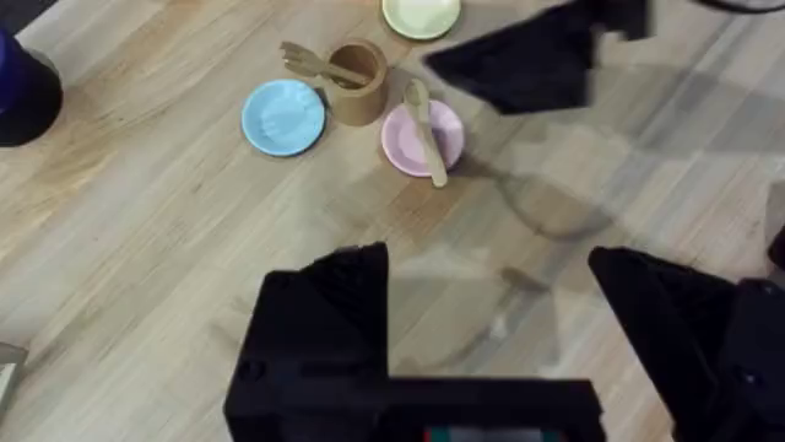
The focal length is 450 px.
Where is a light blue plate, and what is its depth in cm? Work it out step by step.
Location: (285, 106)
Edges: (242, 117), (324, 117)
Span in pixels = 324 − 242 = 82 px
Real span ≈ 7.9 cm
Depth = focal length × real span / span in pixels = 450 × 7.9 / 82 = 43.4 cm
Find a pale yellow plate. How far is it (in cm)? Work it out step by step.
Location: (421, 19)
Edges: (385, 19), (456, 19)
Span in pixels = 456 − 385 = 71 px
Real span ≈ 7.3 cm
Depth = focal length × real span / span in pixels = 450 × 7.3 / 71 = 46.3 cm
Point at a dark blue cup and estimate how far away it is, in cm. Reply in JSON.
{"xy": [31, 90], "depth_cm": 40.7}
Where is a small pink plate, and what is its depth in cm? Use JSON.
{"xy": [401, 145], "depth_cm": 43.1}
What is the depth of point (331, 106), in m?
0.430
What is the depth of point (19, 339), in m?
0.395
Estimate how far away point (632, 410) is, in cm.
38.3
